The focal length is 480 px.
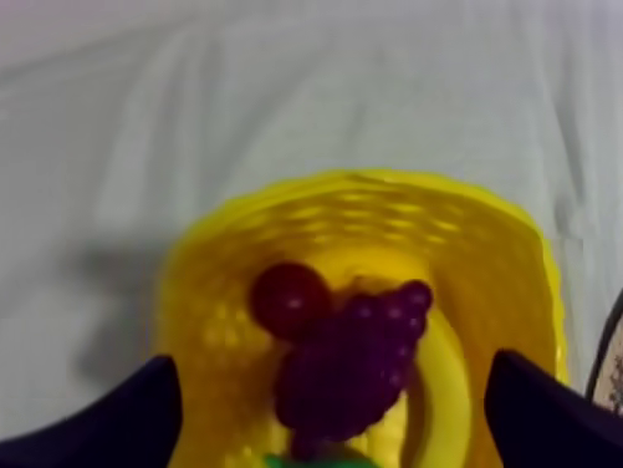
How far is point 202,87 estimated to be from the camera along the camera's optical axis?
385 millimetres

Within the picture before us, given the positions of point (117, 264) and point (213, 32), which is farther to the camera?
point (213, 32)

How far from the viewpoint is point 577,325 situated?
30.4 cm

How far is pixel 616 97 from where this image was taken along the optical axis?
13.14 inches

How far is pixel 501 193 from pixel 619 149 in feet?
0.380

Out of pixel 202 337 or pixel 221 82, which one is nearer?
pixel 202 337

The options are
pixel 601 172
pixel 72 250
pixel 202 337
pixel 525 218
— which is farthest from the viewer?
pixel 72 250

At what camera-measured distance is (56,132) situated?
0.395 meters

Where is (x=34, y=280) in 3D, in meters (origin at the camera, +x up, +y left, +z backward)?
(-0.040, 0.240, -0.365)

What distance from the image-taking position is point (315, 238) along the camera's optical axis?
29.4 centimetres

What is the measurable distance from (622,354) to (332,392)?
0.705 feet

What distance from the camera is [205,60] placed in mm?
391

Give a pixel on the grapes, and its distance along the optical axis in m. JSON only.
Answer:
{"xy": [348, 369], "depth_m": 0.257}

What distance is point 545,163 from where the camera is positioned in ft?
1.087

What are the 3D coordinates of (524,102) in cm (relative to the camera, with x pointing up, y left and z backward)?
(10.4, -16.7, -34.3)

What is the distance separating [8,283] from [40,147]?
128 mm

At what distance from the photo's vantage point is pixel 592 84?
33.9cm

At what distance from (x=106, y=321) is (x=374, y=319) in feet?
0.706

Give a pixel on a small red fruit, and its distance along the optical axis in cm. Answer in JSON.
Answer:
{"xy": [290, 299], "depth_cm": 28.9}
